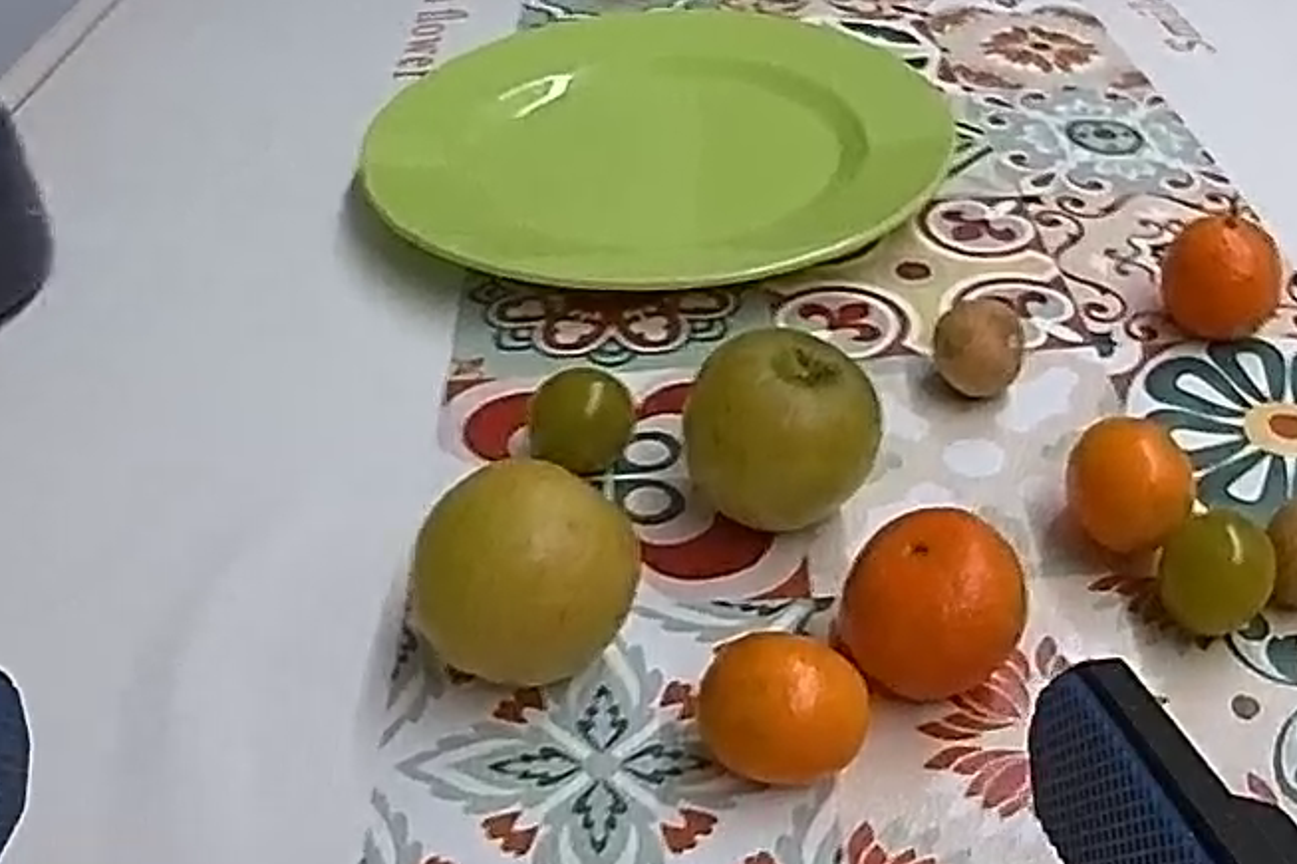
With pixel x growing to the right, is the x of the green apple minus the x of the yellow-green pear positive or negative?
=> positive
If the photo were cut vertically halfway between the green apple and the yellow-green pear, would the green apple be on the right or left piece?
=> right
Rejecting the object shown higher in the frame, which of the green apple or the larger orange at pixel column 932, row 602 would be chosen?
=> the larger orange
